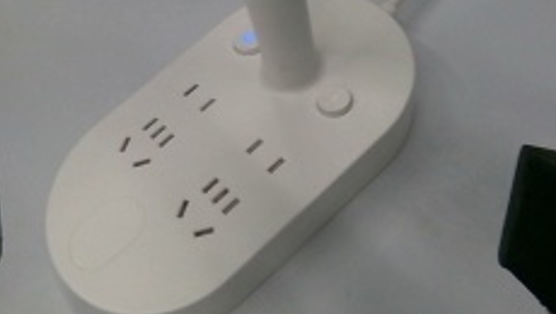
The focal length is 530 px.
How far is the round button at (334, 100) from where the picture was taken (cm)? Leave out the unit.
21.7
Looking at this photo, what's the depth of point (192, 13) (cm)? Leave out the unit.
29.9
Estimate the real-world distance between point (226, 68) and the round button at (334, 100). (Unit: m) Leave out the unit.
0.053
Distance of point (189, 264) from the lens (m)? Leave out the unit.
0.196
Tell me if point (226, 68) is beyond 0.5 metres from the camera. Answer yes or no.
No
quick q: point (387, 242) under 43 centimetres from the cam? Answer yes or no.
Yes
